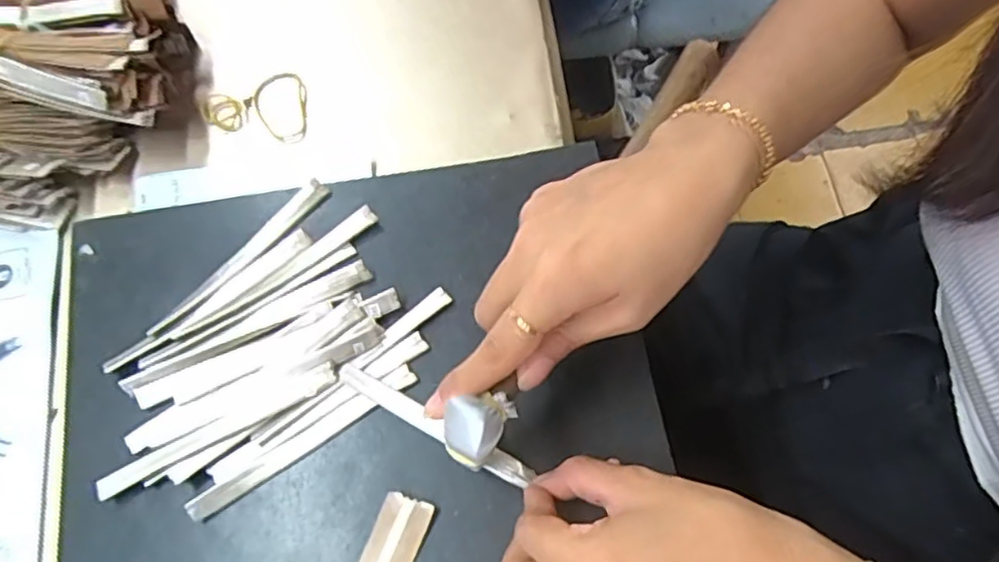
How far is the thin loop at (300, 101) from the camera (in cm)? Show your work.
Edges: (285, 71), (285, 144)
Real size ~ 4.7 cm
Size in the image = 144 - 71 = 73 px
Focal length ~ 640 px
Distance = focal length * real size / size in the image = 640 * 4.7 / 73 = 41.2 cm
